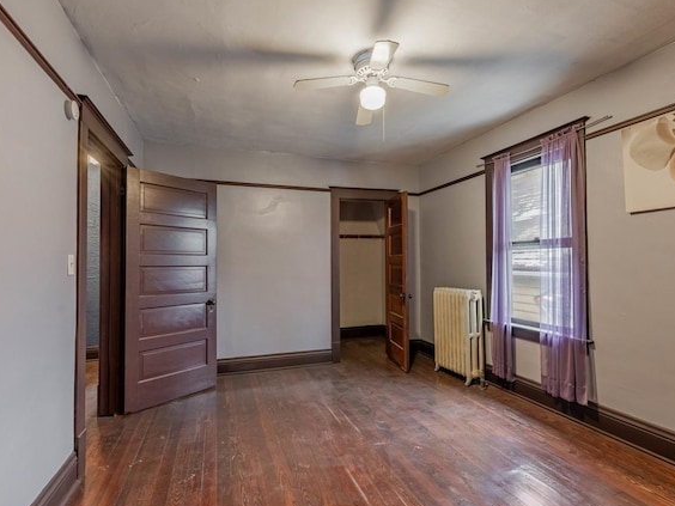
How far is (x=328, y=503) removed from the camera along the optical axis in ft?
6.33

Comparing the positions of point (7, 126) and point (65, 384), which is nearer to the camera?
point (7, 126)

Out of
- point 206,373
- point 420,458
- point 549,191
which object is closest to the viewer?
point 420,458

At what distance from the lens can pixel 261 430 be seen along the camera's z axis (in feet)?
9.18

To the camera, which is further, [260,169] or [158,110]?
[260,169]

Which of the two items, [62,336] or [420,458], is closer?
[62,336]

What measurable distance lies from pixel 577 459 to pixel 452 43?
2.76m

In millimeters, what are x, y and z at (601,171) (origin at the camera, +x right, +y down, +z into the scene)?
(1957, -602, 2689)

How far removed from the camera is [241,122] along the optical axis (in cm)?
352

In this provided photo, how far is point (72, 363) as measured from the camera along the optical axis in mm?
2088

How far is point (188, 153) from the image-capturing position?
4184 mm

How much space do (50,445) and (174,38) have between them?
235 cm

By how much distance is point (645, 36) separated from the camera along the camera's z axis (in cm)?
220

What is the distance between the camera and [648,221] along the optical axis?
7.92 feet

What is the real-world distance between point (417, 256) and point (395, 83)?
311 cm

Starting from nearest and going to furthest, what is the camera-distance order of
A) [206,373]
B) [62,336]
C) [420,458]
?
[62,336]
[420,458]
[206,373]

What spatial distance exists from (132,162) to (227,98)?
4.09 ft

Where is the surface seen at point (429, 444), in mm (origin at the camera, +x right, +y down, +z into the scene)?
(647, 1351, 2553)

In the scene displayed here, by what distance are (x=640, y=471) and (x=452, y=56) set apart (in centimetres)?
284

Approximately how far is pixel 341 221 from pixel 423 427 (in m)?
4.00

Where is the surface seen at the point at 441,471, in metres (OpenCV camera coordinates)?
(0.63, 1.34, 2.21)

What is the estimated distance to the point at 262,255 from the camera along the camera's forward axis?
4406mm

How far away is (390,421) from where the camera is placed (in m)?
2.94
